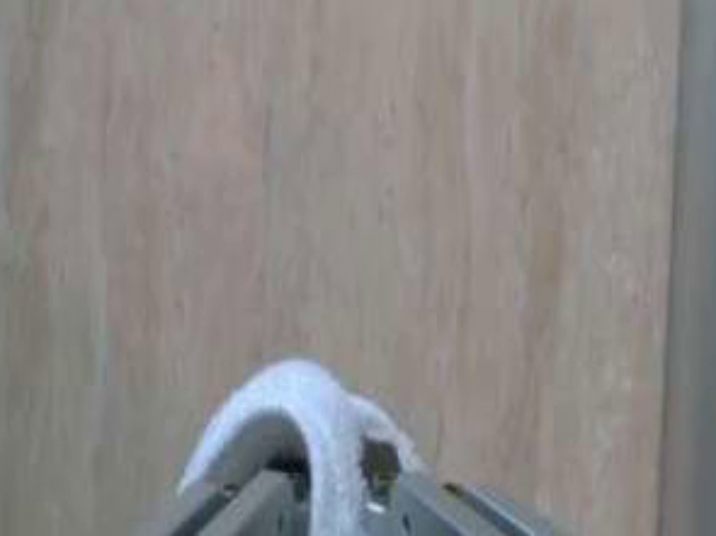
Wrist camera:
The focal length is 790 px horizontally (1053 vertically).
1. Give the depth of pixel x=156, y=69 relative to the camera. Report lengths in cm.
Approximately 49.1 centimeters.
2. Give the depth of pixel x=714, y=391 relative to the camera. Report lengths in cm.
Approximately 50.9 centimeters.
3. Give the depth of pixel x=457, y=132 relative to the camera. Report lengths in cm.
Approximately 51.6 centimeters.
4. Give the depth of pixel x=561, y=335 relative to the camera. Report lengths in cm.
Approximately 53.1 centimeters.
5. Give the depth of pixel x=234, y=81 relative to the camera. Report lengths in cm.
Approximately 49.7 centimeters.
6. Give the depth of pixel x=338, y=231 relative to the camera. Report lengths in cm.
Approximately 51.0 centimeters.
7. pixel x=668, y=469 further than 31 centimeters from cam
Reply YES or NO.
YES.
